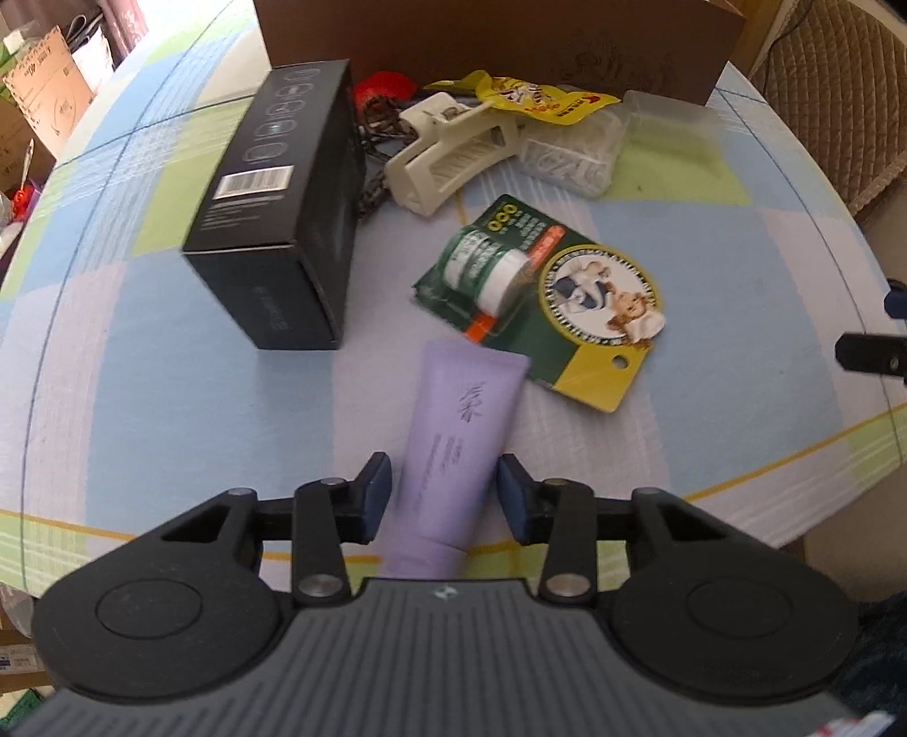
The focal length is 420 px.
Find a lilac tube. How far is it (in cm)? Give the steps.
Location: (460, 431)
Opposite edges: (405, 454), (493, 476)
Size in the image = sqrt((493 - 405)^2 + (476 - 454)^2) = 91 px
Actual size ≈ 3.3 cm
Depth = focal length * actual size / size in the image = 420 * 3.3 / 91 = 15.2 cm
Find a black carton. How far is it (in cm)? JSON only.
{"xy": [284, 210], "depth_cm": 12.5}
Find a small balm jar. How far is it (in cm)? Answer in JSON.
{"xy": [483, 271], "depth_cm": 17.4}
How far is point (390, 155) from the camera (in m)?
0.237
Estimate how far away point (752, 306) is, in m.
0.201
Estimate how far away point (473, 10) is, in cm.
19.9
